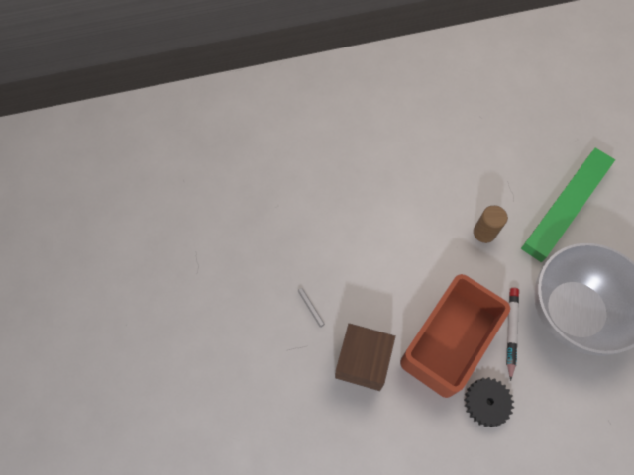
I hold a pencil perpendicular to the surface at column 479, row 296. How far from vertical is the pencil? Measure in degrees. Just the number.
89
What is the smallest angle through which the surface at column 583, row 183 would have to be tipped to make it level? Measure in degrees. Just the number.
0
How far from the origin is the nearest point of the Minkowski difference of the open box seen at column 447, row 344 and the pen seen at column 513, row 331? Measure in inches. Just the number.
0.4
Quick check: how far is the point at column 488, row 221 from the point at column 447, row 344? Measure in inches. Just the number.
5.4
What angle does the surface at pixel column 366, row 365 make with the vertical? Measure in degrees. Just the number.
90
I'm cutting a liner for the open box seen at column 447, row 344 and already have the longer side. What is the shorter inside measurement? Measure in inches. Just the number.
2.1
